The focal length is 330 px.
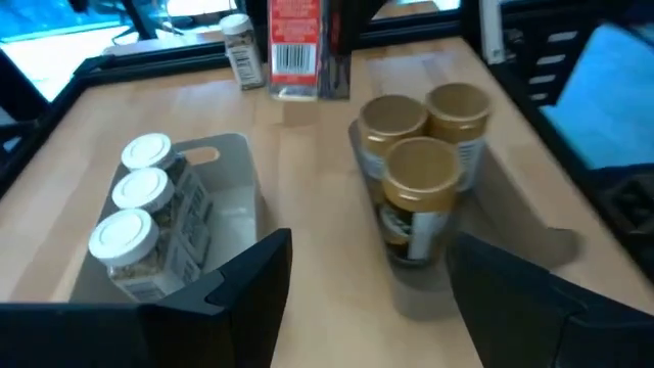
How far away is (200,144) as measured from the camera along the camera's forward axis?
1.158 feet

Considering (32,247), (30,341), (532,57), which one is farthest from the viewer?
(532,57)

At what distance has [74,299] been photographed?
0.24 meters

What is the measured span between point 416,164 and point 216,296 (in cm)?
21.0

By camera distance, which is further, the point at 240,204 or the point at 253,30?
the point at 253,30

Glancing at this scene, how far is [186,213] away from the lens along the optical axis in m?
0.31

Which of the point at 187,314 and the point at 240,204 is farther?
the point at 240,204

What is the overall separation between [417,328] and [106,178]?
43.7 cm

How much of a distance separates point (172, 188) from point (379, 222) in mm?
189

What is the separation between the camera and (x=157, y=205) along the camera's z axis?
0.27 meters

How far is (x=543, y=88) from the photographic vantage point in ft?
2.29

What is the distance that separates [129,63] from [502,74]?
0.68m

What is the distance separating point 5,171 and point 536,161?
70.7 cm

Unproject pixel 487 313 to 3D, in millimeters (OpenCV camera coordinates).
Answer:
(38, 31, 80)

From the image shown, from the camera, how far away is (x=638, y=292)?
11.18 inches

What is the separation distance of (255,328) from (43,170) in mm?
570

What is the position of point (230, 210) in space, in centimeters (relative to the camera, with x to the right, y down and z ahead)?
(-11.7, 2.6, 38.8)

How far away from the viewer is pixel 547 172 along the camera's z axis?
378mm

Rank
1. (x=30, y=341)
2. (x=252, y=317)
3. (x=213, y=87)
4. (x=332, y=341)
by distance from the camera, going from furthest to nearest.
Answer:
(x=213, y=87)
(x=332, y=341)
(x=252, y=317)
(x=30, y=341)

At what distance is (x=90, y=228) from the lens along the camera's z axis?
395 mm

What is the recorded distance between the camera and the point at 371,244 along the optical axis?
13.46 inches

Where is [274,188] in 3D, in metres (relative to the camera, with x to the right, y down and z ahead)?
(-0.068, 0.001, 0.407)

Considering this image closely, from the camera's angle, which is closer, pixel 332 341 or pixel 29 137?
pixel 332 341
